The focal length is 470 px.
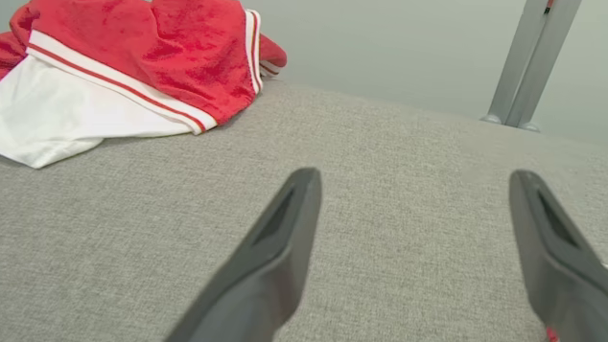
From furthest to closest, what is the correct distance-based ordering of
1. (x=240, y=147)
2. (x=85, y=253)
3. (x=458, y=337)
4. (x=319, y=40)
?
(x=319, y=40) > (x=240, y=147) > (x=85, y=253) > (x=458, y=337)

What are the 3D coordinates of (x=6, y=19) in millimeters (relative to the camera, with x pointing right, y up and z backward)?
(-465, 241, -823)

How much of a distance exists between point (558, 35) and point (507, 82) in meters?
0.103

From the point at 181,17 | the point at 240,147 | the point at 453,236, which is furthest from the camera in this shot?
the point at 181,17

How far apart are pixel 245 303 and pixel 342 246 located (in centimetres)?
20.2

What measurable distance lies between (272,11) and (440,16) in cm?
25.2

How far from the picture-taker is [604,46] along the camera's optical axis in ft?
2.068

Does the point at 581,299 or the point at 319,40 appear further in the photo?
the point at 319,40

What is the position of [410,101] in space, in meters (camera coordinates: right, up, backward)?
(0.174, 0.116, -0.749)

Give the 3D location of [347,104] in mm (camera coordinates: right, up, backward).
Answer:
(41, 62, -437)

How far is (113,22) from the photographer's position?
1.266ft

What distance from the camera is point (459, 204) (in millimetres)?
311

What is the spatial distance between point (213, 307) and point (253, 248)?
14mm

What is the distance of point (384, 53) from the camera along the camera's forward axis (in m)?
0.716

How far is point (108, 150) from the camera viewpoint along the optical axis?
0.337 m

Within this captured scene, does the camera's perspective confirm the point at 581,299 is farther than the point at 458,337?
No

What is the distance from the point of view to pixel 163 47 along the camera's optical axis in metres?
0.382

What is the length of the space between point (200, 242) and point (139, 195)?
0.184ft

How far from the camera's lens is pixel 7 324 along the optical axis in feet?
0.753

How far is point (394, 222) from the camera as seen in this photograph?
0.951 ft

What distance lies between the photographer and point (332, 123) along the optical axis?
395mm

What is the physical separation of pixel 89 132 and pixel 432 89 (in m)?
0.533
